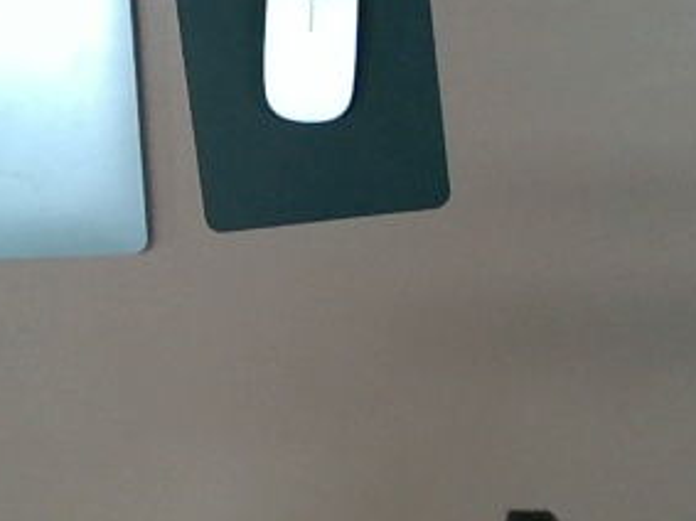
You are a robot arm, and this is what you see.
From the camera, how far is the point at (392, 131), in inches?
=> 24.8
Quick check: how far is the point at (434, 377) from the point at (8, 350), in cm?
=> 29.5
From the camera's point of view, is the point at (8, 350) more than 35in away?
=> No.
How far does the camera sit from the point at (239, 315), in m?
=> 0.653
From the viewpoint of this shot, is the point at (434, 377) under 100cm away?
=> Yes.
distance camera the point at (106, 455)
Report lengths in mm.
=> 673
